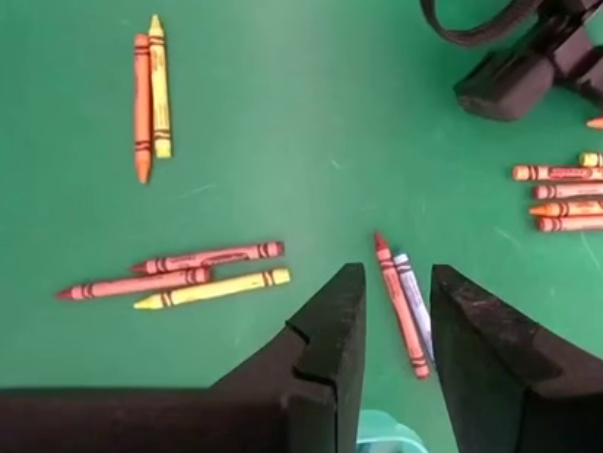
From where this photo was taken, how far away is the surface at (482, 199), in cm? Around 28.6cm.
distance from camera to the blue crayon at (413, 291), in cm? Around 27.9cm.
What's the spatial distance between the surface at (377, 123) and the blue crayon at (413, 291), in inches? Around 4.2in.
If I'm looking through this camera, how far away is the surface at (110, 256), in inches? Around 11.9in.
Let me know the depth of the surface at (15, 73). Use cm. Around 31.7cm.
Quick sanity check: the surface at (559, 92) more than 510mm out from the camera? No.
